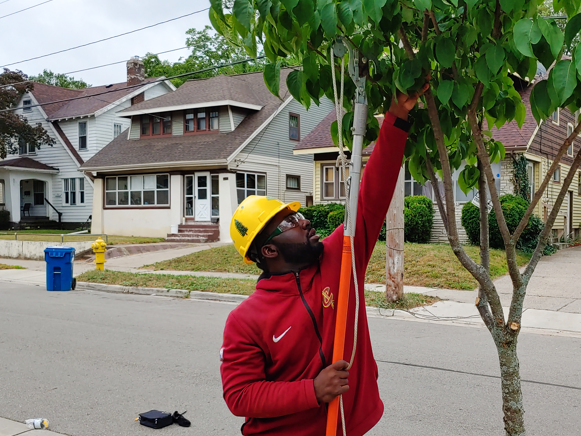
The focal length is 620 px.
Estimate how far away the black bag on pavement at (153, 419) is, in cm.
559.0
